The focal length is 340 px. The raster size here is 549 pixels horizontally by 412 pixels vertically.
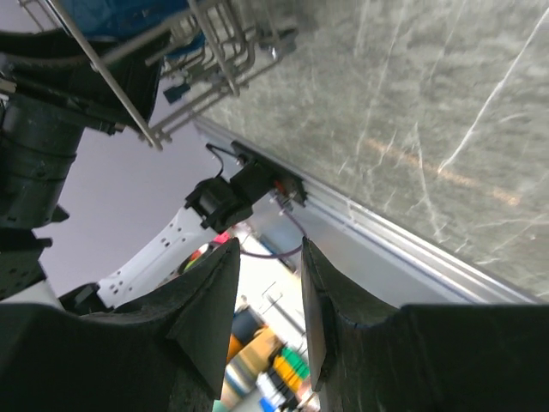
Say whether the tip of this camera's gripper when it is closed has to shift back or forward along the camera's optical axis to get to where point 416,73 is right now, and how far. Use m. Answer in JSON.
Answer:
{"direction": "forward", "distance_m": 0.089}

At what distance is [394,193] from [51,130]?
32.1 centimetres

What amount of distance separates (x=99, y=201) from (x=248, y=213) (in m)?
0.38

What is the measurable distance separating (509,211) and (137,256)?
49.1cm

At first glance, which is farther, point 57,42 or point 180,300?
point 57,42

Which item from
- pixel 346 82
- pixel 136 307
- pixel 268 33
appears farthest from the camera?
pixel 268 33

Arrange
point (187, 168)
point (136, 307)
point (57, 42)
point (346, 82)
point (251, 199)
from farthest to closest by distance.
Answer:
1. point (187, 168)
2. point (251, 199)
3. point (346, 82)
4. point (57, 42)
5. point (136, 307)

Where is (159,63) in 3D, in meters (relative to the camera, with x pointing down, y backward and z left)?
(-0.115, -0.273, 0.098)

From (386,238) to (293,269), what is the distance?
60.0 cm

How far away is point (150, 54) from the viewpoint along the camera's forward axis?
26.3cm

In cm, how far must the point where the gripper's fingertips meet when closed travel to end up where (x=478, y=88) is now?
17.0

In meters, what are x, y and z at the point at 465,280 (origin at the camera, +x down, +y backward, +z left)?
(0.082, -0.361, -0.199)

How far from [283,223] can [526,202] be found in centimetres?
57.4

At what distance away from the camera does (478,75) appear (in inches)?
8.07

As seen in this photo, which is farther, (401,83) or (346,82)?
(346,82)

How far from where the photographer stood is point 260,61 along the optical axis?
1.283 feet

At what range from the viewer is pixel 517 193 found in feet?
0.78

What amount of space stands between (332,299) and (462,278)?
34.1 centimetres

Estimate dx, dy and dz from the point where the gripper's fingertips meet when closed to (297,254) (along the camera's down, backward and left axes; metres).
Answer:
(0.110, -0.713, -0.047)

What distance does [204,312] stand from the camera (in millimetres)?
89

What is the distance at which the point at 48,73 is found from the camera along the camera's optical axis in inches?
8.93

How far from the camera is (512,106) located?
0.20 metres

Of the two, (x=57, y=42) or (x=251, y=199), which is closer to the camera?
(x=57, y=42)

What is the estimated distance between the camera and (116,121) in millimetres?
265

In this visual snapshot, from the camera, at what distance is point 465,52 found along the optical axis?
0.20 meters

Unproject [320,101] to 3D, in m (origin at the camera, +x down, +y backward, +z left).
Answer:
(-0.107, -0.351, -0.041)

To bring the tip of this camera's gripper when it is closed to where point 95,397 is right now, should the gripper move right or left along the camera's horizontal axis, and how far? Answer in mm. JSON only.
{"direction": "left", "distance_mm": 20}
